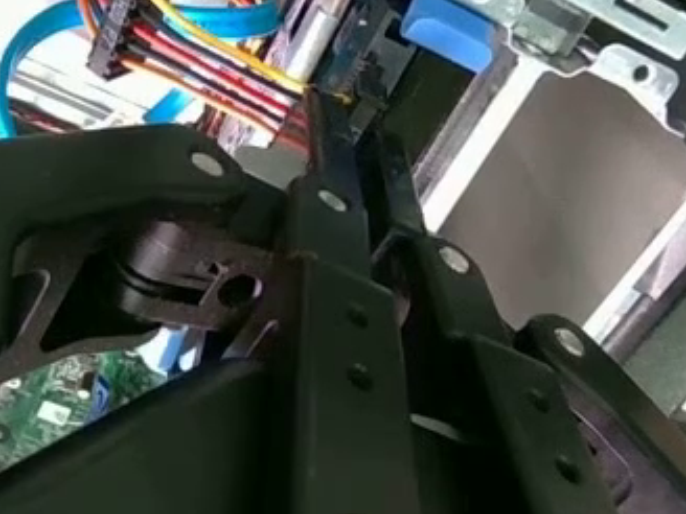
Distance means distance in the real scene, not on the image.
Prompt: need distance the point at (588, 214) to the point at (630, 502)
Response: 0.128 meters

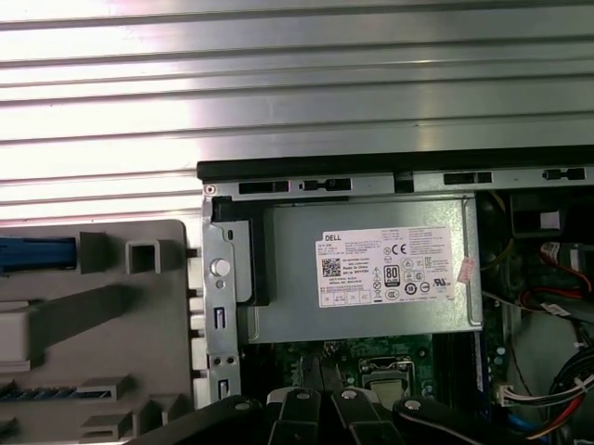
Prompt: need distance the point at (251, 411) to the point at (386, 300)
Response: 0.120 meters

